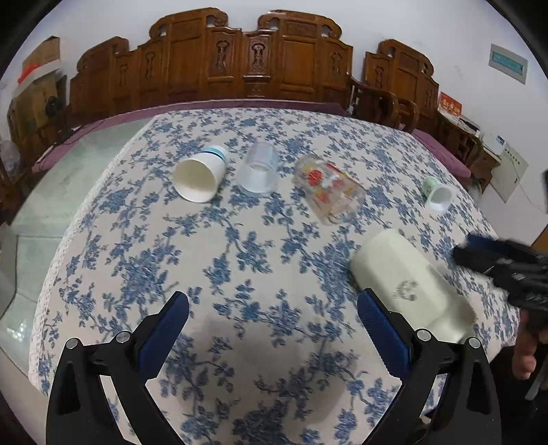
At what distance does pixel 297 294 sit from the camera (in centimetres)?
21.5

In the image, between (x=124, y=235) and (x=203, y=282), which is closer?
(x=203, y=282)

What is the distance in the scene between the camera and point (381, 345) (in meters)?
0.08

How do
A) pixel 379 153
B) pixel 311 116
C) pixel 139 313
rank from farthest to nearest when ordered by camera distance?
pixel 311 116, pixel 379 153, pixel 139 313

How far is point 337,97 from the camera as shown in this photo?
1096 millimetres

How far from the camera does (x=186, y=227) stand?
259mm

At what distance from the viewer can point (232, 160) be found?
37.3 cm

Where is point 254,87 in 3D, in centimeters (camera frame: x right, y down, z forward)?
(-11.4, -87.1, 104.2)

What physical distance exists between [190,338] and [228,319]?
0.04 m

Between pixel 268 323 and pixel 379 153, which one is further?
pixel 379 153

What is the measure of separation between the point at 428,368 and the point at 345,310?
6.54 inches

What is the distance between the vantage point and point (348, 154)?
0.44 metres

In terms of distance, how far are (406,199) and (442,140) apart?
1383mm

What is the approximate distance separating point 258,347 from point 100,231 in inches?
10.89

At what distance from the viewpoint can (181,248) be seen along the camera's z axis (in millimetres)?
238

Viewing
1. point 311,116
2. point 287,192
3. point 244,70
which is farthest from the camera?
point 244,70

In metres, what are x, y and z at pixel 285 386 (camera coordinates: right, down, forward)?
(0.010, 0.137, 0.152)

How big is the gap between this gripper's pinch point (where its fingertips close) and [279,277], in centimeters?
9.8

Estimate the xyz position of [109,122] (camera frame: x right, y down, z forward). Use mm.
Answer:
(-1019, -685, 874)

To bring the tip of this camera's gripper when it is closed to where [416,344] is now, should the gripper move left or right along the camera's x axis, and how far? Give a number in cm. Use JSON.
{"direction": "right", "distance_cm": 5.7}

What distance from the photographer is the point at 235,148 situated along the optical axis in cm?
40.5

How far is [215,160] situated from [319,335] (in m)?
0.26

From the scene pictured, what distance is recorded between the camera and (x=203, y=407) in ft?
0.43

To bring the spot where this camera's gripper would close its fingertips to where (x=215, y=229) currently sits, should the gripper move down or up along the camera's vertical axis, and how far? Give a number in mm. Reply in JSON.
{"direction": "up", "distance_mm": 39}

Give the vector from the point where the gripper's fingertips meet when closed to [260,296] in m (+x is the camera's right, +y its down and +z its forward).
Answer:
(-0.014, 0.031, 0.080)

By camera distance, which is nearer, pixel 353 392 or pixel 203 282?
pixel 353 392

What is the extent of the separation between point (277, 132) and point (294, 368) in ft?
1.57
